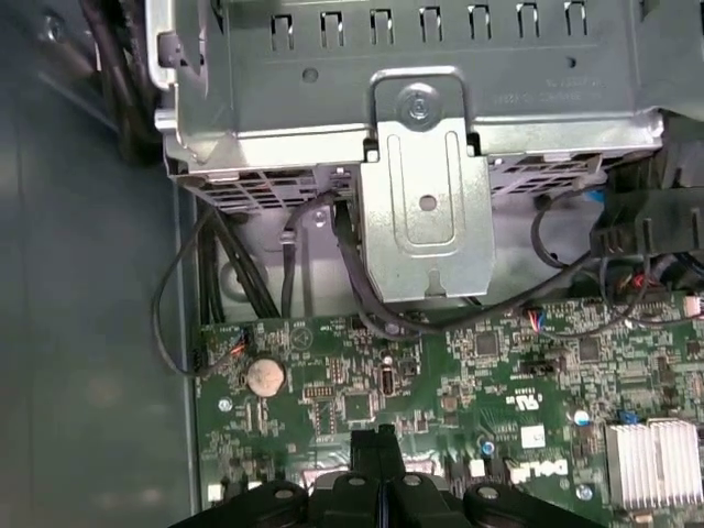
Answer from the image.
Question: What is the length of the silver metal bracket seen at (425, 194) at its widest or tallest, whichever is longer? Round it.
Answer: about 9 cm

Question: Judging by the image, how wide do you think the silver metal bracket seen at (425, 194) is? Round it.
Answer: about 5 cm

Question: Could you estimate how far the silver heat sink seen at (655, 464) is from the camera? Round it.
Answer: about 23 cm

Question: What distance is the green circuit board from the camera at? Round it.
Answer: about 24 cm

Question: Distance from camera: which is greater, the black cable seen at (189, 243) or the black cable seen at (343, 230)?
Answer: the black cable seen at (189, 243)

